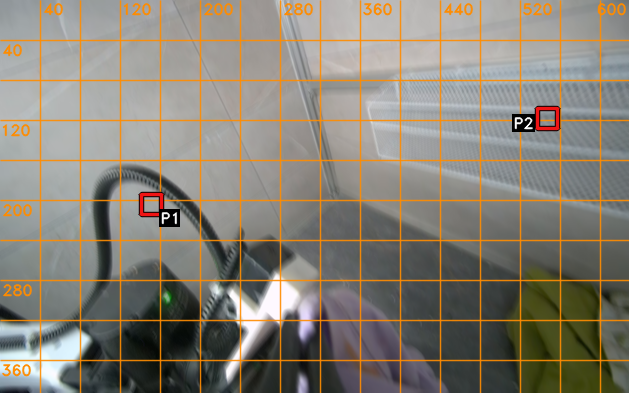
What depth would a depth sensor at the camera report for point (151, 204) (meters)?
0.605 m.
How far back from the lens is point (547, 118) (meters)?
0.308 m.
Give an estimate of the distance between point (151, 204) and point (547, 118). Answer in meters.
0.822 m.
